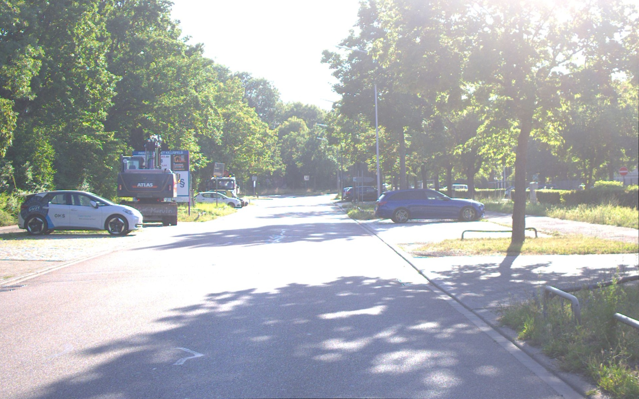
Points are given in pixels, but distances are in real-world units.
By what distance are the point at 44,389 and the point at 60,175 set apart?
47.7 m

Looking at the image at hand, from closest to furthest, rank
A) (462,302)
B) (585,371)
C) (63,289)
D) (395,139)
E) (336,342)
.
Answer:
(585,371)
(336,342)
(462,302)
(63,289)
(395,139)

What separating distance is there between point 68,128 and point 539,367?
54106 mm

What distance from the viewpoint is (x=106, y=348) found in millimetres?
10850

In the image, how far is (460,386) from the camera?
29.0 ft

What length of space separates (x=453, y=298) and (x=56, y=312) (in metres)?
5.51

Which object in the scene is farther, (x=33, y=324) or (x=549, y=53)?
(x=549, y=53)

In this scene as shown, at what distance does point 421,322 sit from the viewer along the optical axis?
13081 mm

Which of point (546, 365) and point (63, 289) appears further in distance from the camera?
point (63, 289)

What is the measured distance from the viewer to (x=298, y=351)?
10610 mm

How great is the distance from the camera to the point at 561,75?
26.1 metres

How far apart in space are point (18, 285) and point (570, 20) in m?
16.0

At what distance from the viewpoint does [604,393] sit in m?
8.27

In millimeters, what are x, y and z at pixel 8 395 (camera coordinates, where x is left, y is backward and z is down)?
(2317, -8549, 1490)

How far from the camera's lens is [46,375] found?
934cm

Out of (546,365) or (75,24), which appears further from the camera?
(75,24)

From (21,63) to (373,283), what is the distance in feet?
128

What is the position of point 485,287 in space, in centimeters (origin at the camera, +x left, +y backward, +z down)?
(-261, -1772, 142)

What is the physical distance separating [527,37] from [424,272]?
251 inches

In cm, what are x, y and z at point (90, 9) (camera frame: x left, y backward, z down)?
(1163, -5834, -944)

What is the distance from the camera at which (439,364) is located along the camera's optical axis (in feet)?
32.4

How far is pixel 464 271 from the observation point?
831 inches

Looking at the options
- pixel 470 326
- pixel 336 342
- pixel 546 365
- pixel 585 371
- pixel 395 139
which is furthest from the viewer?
pixel 395 139
